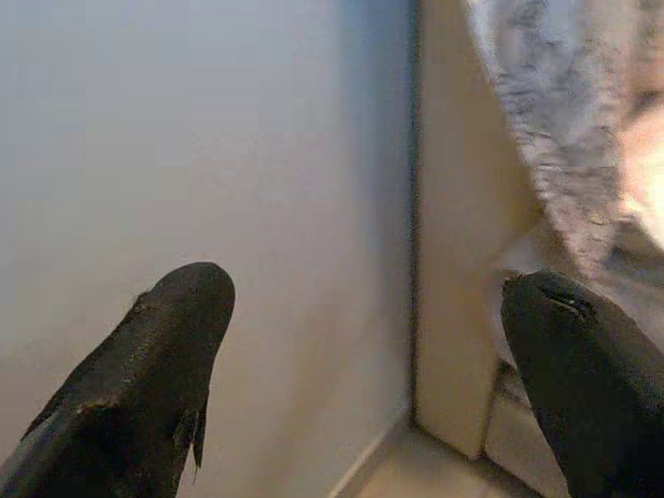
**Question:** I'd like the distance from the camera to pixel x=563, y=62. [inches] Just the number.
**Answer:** 13.1

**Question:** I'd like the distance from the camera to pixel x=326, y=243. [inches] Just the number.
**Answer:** 18.5

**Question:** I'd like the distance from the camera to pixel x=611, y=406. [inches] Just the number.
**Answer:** 2.6

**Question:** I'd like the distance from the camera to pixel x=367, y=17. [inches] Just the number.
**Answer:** 15.4

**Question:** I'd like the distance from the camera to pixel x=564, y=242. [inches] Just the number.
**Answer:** 15.7

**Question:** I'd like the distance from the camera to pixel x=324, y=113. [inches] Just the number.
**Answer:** 15.6

